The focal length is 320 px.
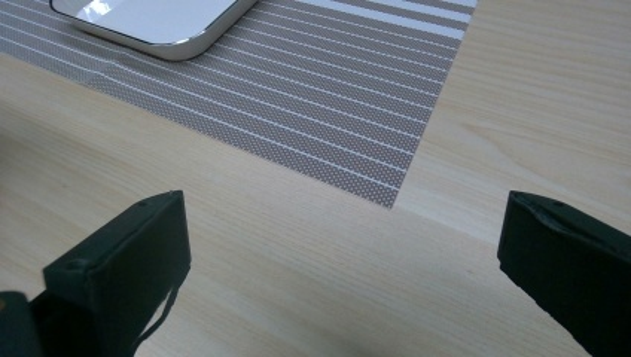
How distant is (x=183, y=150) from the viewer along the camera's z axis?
0.194 meters

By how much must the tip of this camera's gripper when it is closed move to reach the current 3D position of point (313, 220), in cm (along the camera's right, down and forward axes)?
(-1.0, 1.5, 5.4)

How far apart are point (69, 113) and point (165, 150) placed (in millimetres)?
82

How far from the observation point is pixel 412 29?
0.245 meters

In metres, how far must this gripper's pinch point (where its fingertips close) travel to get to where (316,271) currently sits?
0.056

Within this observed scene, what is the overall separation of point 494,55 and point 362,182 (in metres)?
0.142

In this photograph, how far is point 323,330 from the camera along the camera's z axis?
139 millimetres

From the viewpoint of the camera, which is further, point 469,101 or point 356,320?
point 469,101

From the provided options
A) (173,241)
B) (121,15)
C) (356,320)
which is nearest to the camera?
(173,241)

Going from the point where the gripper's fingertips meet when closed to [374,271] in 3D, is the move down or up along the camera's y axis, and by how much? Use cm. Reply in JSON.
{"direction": "down", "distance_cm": 3.7}

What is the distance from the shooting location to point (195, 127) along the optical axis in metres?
0.203

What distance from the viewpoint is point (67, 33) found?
0.263 metres

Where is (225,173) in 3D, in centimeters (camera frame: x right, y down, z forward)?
(-5.1, -0.3, 18.4)

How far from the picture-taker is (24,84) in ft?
0.765

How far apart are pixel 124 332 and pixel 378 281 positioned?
111mm

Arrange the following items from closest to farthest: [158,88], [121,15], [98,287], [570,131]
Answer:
[98,287] → [570,131] → [158,88] → [121,15]

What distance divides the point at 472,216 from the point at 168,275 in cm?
14.4

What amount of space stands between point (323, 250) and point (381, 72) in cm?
13.2

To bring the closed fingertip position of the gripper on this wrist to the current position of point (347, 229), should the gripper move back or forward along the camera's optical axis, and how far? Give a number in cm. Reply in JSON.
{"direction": "forward", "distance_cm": 5.0}

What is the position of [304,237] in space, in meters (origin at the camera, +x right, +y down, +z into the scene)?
(-0.005, 0.030, 0.162)

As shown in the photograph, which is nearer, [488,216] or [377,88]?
[488,216]

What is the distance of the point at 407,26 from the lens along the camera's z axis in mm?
248

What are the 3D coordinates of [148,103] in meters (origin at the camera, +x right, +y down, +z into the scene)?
(-0.112, -0.050, 0.216)

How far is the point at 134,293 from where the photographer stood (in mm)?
65

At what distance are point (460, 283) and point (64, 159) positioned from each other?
0.231 m

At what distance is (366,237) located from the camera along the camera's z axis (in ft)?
0.526
